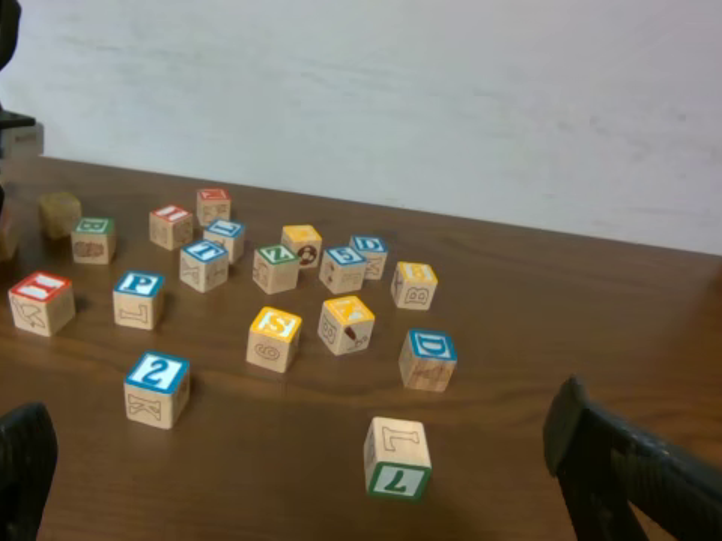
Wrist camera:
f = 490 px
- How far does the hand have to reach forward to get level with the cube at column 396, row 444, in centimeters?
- Looks like 13.2 centimeters.
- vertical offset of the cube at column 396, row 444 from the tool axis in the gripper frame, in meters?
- The gripper should go 0.127 meters down.
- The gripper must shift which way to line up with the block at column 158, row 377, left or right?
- Left, as far as I can tell.
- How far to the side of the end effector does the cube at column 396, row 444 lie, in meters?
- Estimate: 0.054 meters right.
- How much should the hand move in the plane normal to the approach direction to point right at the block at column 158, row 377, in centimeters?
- Shift 8.1 centimeters left and 10.4 centimeters down.
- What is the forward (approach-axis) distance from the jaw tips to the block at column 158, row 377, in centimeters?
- I'd say 15.9 centimeters.
